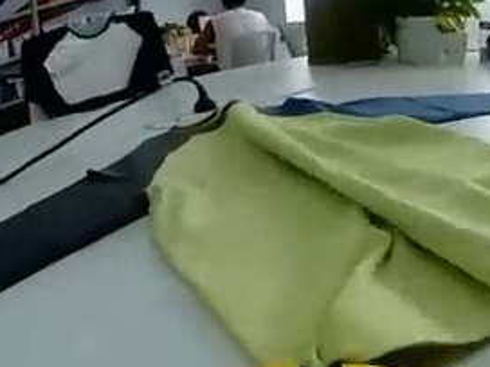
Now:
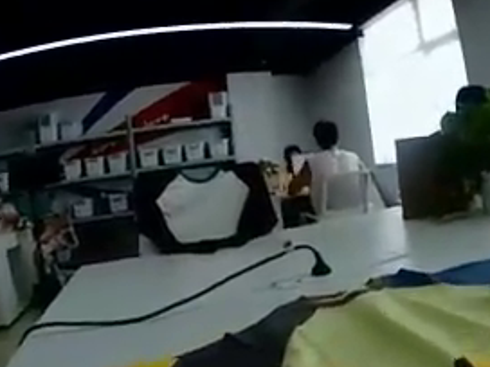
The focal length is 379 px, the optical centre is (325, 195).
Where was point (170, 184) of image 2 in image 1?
[58, 43]
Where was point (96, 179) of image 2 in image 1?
[1, 65]
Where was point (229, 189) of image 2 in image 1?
[121, 42]
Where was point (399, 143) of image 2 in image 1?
out of view
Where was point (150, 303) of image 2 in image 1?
[20, 161]
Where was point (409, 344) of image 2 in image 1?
[294, 166]
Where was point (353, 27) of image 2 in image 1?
out of view
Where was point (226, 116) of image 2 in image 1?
out of view
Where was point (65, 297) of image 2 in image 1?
out of view
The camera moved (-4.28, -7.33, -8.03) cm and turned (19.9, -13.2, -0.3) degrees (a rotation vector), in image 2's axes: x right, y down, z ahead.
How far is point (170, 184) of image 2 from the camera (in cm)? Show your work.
In image 1: (58, 43)
Lens distortion: too large to triangulate
Depth ≈ 121.7 cm
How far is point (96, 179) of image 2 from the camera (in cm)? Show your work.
In image 1: (1, 65)
Lens distortion: too large to triangulate
Depth ≈ 450.1 cm
